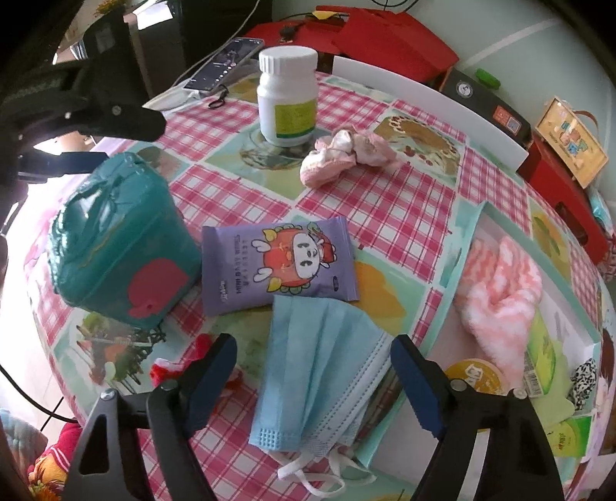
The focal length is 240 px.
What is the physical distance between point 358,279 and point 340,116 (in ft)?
0.72

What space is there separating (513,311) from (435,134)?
258 millimetres

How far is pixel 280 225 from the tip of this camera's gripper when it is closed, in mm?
77

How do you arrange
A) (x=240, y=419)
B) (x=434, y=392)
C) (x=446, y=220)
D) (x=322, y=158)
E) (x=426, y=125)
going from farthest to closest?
(x=426, y=125)
(x=446, y=220)
(x=322, y=158)
(x=240, y=419)
(x=434, y=392)

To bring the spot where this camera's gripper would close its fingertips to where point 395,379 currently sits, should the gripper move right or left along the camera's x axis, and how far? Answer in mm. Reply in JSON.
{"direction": "right", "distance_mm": 52}

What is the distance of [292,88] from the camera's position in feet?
0.51

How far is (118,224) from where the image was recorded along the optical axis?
7.4 centimetres

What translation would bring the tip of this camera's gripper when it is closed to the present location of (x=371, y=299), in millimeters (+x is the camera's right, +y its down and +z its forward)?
(39, -18, 26)

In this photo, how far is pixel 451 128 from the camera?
10.43 inches

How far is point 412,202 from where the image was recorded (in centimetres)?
19.7

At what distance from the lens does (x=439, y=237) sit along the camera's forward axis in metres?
0.18

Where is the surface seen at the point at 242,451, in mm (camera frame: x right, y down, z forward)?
(-43, 110, 110)

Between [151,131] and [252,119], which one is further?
[252,119]

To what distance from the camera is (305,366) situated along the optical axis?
0.11 m

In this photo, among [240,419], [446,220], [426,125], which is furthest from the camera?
[426,125]

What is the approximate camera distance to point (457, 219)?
19.5 centimetres

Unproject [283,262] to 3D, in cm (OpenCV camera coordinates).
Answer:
(-1.8, -0.6, 14.8)

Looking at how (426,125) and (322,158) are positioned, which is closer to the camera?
(322,158)

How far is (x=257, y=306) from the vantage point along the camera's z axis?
5.66 inches

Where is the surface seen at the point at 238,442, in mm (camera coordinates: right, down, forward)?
(-45, 105, 112)

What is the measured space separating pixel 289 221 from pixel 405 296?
10.1cm

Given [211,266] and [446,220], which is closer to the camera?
[211,266]

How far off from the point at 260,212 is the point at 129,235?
0.11 metres

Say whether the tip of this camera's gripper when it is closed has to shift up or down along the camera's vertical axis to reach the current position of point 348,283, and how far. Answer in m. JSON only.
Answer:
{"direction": "up", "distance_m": 0.029}

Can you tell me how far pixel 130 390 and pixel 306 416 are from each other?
12.7cm

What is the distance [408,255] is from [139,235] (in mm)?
174

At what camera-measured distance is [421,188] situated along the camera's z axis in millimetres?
207
